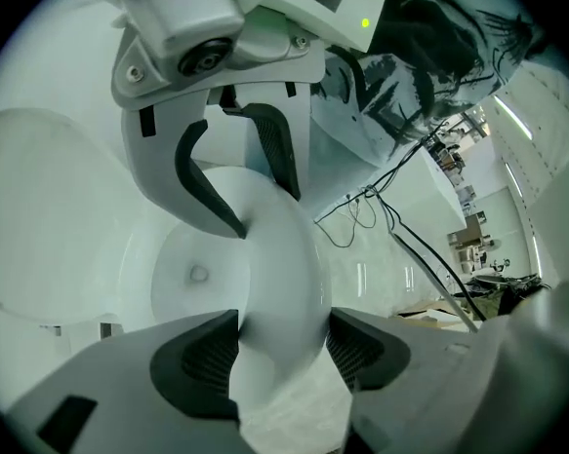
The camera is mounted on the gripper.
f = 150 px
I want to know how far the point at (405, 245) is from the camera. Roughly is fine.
About 130 cm
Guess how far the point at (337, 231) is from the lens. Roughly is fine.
About 100 cm
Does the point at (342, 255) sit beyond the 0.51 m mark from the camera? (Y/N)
Y
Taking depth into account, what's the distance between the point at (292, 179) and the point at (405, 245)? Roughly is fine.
About 177 cm
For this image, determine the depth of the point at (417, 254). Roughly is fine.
About 137 cm
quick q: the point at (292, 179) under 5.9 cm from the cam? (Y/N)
N
